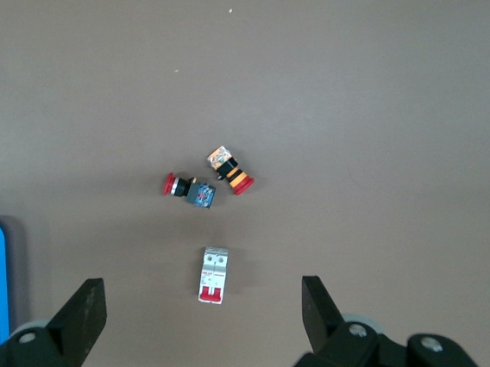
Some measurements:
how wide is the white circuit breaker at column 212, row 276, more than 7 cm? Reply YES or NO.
NO
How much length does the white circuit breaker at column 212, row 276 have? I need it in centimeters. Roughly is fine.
8 cm
